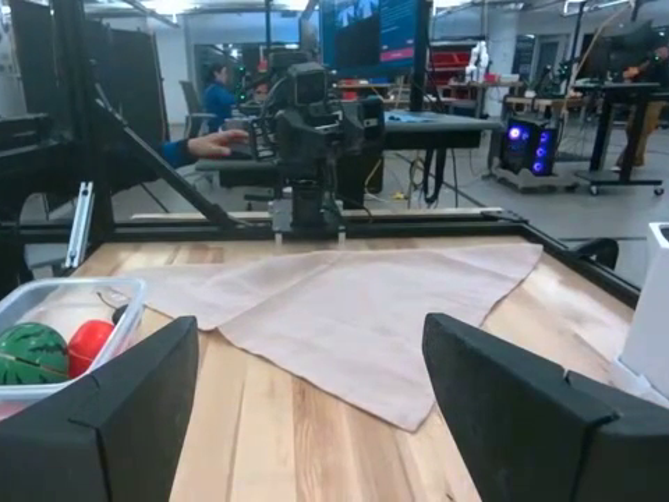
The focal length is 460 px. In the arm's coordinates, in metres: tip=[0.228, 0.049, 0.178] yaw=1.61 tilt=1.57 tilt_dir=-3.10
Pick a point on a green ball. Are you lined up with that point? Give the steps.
Green ball: pixel (27, 357)
Where the gripper would land if it went straight down: below the picture
Offset right in the picture ≈ -0.189 m
Offset up in the picture ≈ 0.190 m
Picture right, in the arm's axes = (cos(yaw), sin(yaw)) = (cos(1.61), sin(1.61)) = (-0.039, 0.999)
Picture up, in the arm's axes = (-sin(yaw), cos(yaw)) = (-0.999, -0.039)
Move = offset right · picture right + offset up · picture up = -0.189 · (-0.039, 0.999) + 0.190 · (-0.999, -0.039) = (-0.182, -0.196) m
Target = tip + move = (0.228, 0.049) + (-0.182, -0.196) = (0.046, -0.147) m
Length of the move = √((-0.182)² + (-0.196)²) = 0.267 m
Lined up (within 0.02 m)? 0.267 ≥ 0.02, so no
